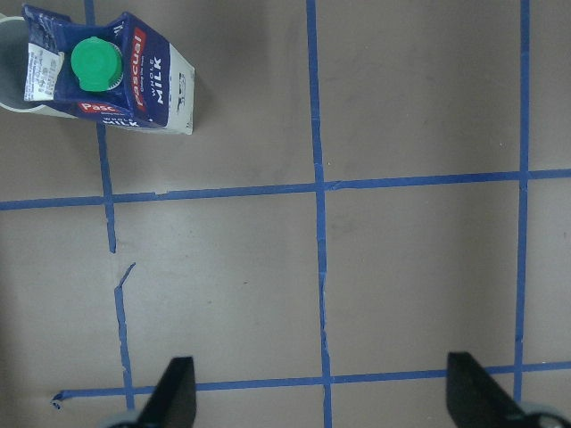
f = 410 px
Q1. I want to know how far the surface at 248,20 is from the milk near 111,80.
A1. ~22.9 cm

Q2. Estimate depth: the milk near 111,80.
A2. ~27.7 cm

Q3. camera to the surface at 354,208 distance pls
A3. ~48.4 cm

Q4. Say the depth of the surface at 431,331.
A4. ~50.5 cm

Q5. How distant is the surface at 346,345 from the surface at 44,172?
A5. ~41.0 cm

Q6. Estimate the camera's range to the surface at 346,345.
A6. ~50.7 cm

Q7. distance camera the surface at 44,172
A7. ~47.6 cm

